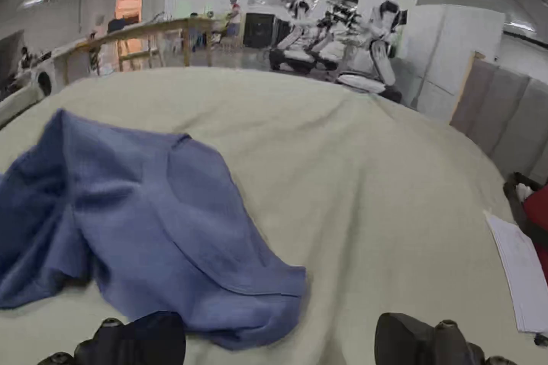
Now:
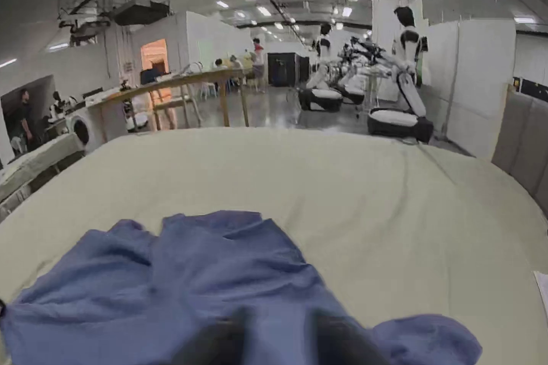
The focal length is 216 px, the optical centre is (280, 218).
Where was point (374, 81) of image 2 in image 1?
[350, 50]
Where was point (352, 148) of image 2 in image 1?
[294, 82]
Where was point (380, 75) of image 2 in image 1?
[357, 45]
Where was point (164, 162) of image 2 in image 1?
[109, 92]
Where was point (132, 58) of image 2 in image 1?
[106, 11]
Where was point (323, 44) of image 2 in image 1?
[302, 6]
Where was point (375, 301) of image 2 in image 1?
[255, 176]
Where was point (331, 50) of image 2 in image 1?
[310, 14]
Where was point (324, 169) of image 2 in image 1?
[254, 91]
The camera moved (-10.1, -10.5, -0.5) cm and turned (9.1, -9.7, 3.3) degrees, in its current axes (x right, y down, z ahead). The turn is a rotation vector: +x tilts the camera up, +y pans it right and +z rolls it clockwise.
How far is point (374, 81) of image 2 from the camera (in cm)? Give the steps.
In image 1: (350, 50)
Lens distortion: too large to triangulate
Depth by eye ≈ 291.3 cm
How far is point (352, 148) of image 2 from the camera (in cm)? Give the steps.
In image 1: (294, 82)
Lens distortion: too large to triangulate
Depth by eye ≈ 62.9 cm
